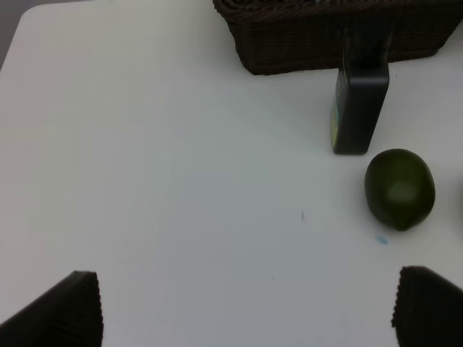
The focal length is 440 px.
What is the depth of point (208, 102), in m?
0.497
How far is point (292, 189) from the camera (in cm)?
42.5
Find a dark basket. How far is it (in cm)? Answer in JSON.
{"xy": [282, 36], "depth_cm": 46.1}
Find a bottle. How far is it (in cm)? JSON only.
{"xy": [362, 84], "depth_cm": 36.8}
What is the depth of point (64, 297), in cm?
10.2
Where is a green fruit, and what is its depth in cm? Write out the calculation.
Pixel: (399, 182)
Edge pixels: (387, 150), (412, 226)
Size in pixels = √((412 - 387)² + (226 - 150)²) = 80 px
Actual size ≈ 7.2 cm
Distance = focal length · actual size / size in pixels = 440 · 7.2 / 80 = 39.6 cm
